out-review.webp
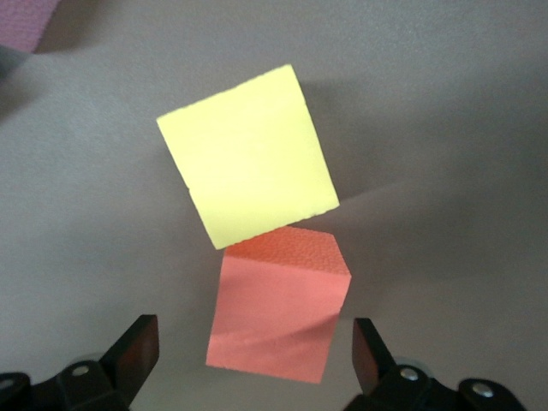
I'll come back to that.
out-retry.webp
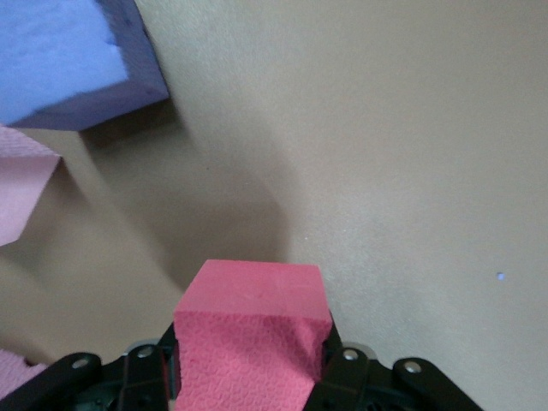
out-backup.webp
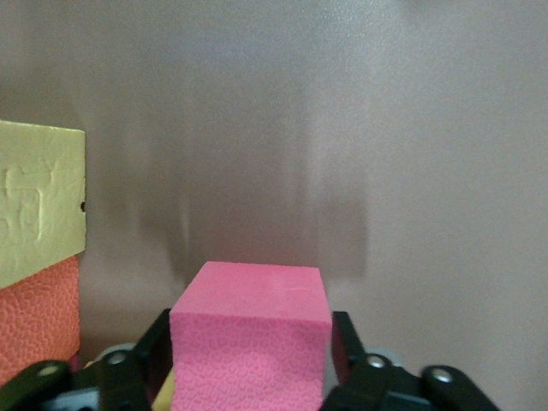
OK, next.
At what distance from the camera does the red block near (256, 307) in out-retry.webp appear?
about 5.1 inches
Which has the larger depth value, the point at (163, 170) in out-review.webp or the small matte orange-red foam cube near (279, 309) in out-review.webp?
the point at (163, 170) in out-review.webp
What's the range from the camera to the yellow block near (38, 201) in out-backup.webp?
about 5.4 inches
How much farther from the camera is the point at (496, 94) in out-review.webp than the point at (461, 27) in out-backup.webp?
1.1 inches
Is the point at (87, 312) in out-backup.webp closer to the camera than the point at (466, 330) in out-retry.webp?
yes
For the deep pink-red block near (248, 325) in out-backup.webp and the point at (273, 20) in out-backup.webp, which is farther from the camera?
the point at (273, 20) in out-backup.webp
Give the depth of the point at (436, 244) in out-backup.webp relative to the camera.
about 6.8 inches
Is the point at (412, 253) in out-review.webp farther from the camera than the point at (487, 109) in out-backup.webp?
yes
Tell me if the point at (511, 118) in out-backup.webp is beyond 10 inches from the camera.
no
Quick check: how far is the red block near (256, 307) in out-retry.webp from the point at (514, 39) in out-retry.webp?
about 8.5 inches
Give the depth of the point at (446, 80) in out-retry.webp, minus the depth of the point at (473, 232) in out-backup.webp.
1.1 inches
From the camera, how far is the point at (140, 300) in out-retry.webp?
about 8.6 inches
